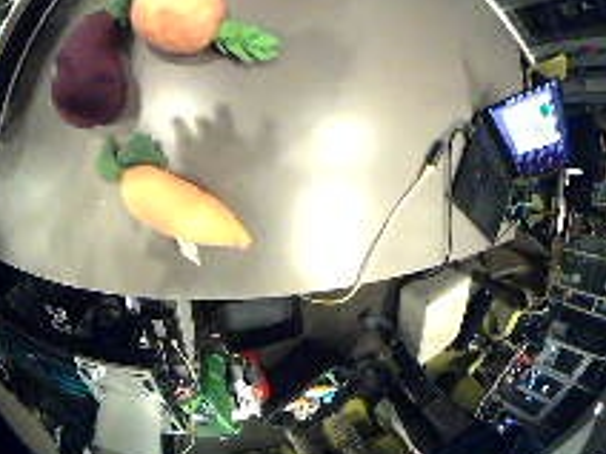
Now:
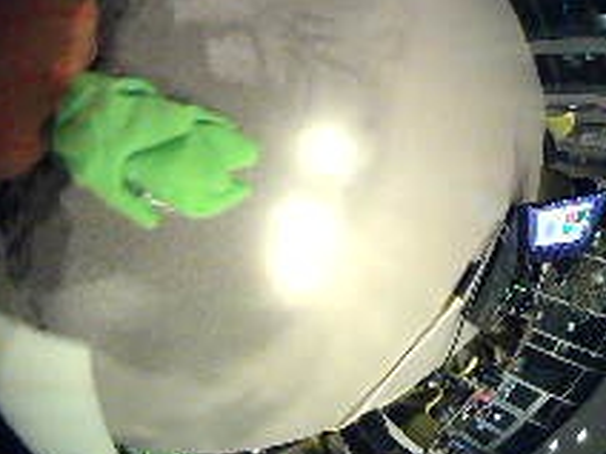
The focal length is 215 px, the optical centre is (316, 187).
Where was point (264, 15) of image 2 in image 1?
[274, 12]
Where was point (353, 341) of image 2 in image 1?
[343, 164]
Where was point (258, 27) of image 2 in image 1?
[273, 16]
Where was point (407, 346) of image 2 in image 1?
[395, 198]
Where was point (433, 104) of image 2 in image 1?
[363, 36]
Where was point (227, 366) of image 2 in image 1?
[270, 160]
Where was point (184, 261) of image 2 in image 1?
[253, 95]
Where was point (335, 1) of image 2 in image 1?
[301, 1]
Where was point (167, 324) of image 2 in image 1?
[243, 126]
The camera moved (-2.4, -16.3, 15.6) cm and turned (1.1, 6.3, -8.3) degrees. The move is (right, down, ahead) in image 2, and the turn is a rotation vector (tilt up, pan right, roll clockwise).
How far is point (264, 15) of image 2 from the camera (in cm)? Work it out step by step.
In image 1: (274, 12)
Lens distortion: too large to triangulate
Depth ≈ 9.4 cm
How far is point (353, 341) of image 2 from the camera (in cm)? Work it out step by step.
In image 1: (343, 164)
Lens distortion: too large to triangulate
Depth ≈ 16.6 cm
